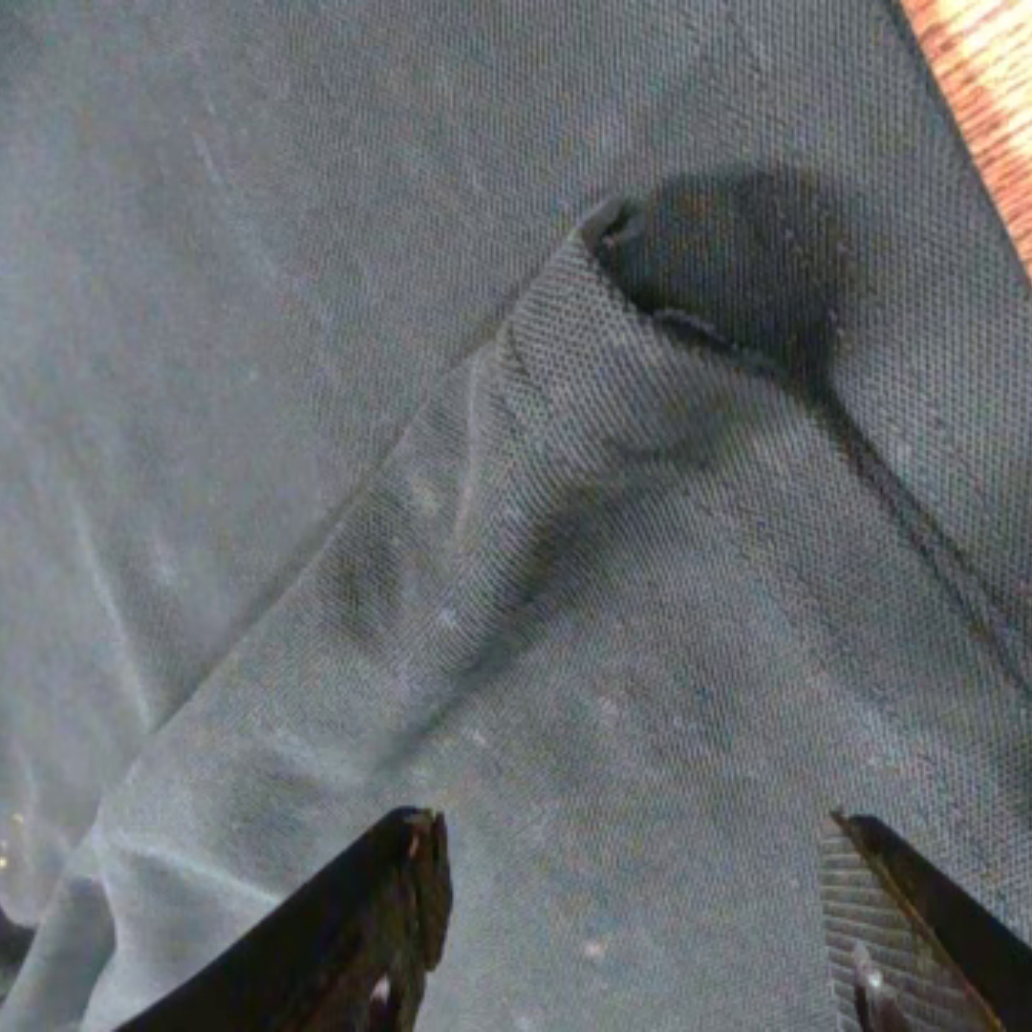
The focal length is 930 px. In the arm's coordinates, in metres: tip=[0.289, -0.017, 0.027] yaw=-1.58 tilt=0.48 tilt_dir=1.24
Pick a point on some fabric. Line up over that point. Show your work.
Fabric: pixel (408, 417)
Where the gripper would land: (753, 704)
Gap right in the picture ≈ -0.059 m
Gap up in the picture ≈ 0.034 m
Picture right, in the arm's axes = (cos(yaw), sin(yaw)) = (cos(-1.58), sin(-1.58)) = (-0.009, -1.000)
Picture up, in the arm's axes = (-sin(yaw), cos(yaw)) = (1.000, -0.009)
Move = gap right × picture right + gap up × picture up = -0.059 × (-0.009, -1.000) + 0.034 × (1.000, -0.009) = (0.035, 0.059) m
Target = tip + move = (0.289, -0.017) + (0.035, 0.059) = (0.324, 0.042) m
Length of the move = √(0.035² + 0.059²) = 0.069 m
Already lined up (within 0.02 m)? 0.069 ≥ 0.02, so no
